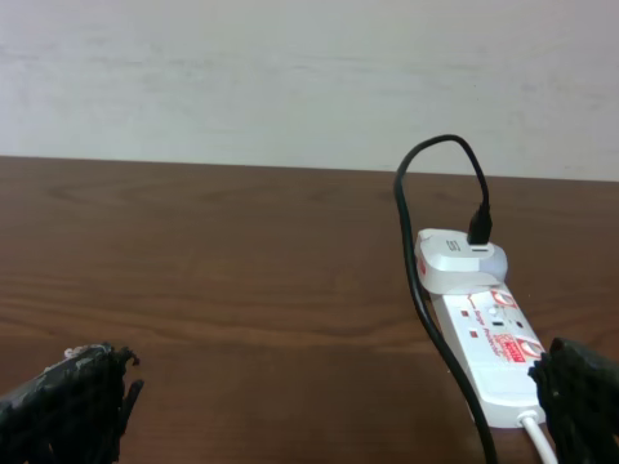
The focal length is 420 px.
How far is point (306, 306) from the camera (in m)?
0.357
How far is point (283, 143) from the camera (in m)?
0.602
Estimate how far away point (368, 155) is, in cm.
61.2
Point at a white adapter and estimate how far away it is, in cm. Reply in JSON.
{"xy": [491, 340], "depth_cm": 29.8}
